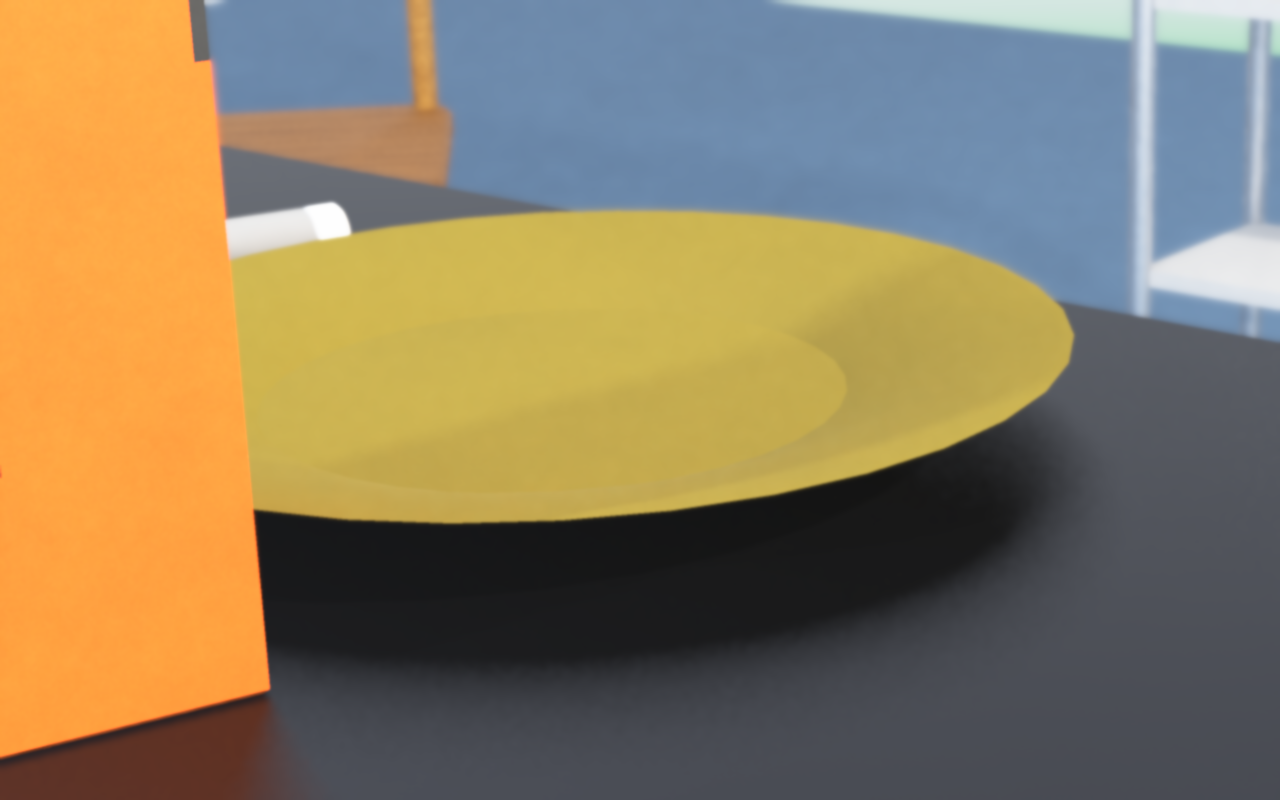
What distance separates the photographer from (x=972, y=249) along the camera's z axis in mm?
4029

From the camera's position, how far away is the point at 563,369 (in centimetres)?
55.5

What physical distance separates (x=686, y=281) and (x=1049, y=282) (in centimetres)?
329.2

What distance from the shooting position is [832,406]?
1.718ft

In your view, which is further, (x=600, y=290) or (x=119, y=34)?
(x=600, y=290)

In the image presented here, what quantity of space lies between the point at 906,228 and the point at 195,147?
3.822 metres

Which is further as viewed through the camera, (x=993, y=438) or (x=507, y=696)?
(x=993, y=438)

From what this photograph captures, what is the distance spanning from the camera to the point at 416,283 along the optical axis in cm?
60.3

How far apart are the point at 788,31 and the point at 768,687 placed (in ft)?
18.126

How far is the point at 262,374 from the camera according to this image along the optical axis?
556 millimetres

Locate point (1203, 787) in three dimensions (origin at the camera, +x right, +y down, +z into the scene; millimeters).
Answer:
(79, 54, 369)

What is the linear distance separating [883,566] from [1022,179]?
13.312 ft

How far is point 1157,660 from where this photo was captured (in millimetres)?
411

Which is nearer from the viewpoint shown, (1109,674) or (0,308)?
(0,308)

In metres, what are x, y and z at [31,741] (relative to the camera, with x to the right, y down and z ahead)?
(-0.091, 0.051, 0.395)

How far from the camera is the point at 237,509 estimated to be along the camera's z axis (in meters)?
0.402

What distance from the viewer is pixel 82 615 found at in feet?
1.292
